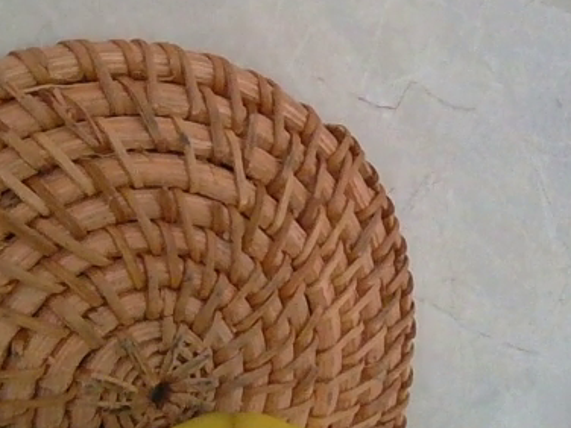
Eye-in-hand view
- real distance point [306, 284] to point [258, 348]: 13 mm
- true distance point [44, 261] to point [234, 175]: 31 mm
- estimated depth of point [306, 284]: 101 mm
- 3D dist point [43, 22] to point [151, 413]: 58 mm
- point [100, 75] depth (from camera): 79 mm
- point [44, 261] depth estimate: 76 mm
